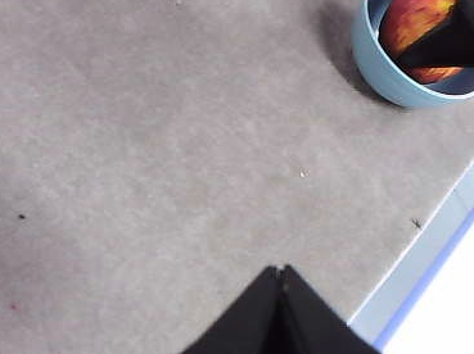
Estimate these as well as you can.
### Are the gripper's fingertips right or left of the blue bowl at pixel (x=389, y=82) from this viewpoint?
Left

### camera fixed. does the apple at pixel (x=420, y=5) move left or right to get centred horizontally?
Left

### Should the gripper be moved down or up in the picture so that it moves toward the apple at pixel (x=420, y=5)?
Up

